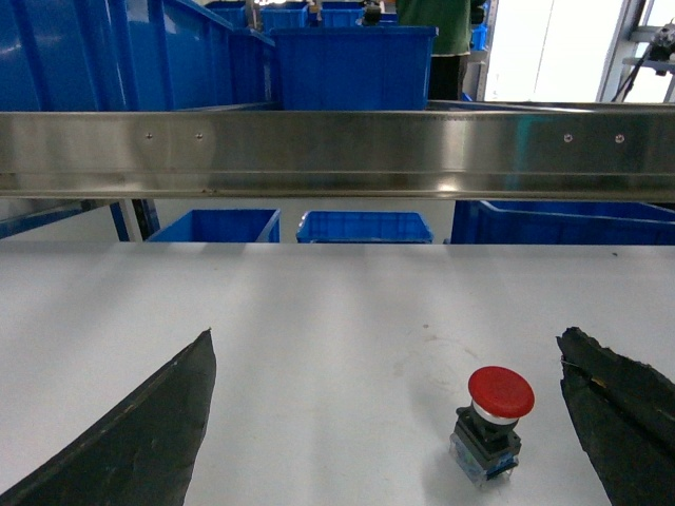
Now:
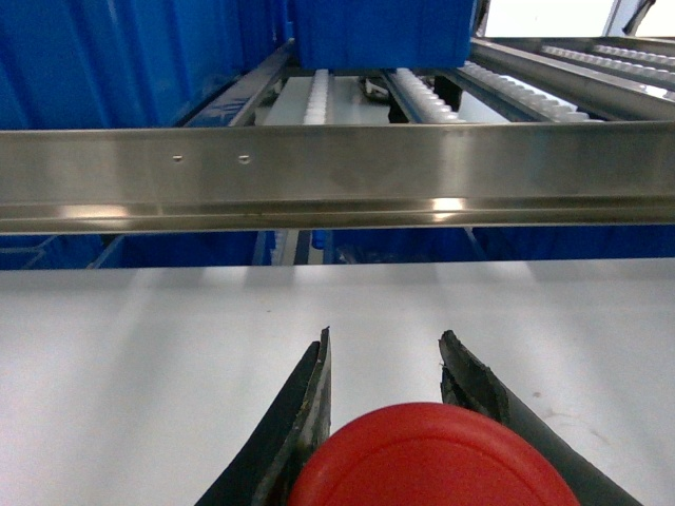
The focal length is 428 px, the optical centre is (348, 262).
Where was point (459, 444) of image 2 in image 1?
on the gripper
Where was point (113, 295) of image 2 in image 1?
[91, 257]
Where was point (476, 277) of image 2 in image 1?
[398, 253]
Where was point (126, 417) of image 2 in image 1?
[79, 329]
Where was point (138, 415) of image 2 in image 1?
[90, 328]
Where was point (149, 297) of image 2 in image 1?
[120, 259]
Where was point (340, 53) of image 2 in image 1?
[316, 101]
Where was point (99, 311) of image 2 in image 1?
[77, 266]
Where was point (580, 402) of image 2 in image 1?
[462, 331]
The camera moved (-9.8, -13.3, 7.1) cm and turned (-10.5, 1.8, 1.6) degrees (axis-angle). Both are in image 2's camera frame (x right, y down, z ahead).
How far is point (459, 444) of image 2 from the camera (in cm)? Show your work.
Match in image 1: it moves with the camera, so can't triangulate
Depth by eye ≈ 6.5 cm
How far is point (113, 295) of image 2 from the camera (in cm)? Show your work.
Match in image 1: (91, 257)
Lens distortion: small
Without the rotation = (91, 257) rotated by (10.5, -1.8, -1.6) degrees = (66, 184)
Shift in y = 184 − 295 = -111 px
Pixels from centre = 184 − 262 = -78 px
Depth = (focal length × move down − pixels from centre × move ahead) / shift = (428 × (-13.3) − (-78) × 7.1) / (-111) = (-5692.4 − (-553.8)) / (-111) = -5138.6 / (-111) = 46.3 cm
